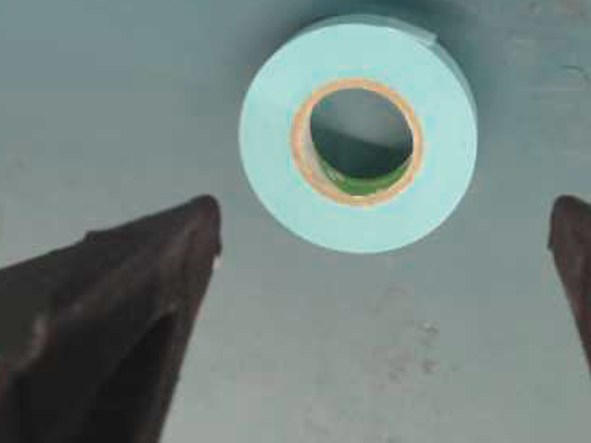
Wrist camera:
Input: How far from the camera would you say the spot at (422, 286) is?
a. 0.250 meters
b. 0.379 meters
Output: a
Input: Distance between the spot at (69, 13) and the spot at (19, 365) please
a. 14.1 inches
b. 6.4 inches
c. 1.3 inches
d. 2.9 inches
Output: b
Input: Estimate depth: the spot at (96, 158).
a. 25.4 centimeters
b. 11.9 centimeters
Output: a
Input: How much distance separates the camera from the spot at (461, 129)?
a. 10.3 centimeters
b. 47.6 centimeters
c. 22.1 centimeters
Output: c
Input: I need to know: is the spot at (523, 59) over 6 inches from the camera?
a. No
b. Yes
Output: b
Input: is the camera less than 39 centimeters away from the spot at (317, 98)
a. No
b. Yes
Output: b
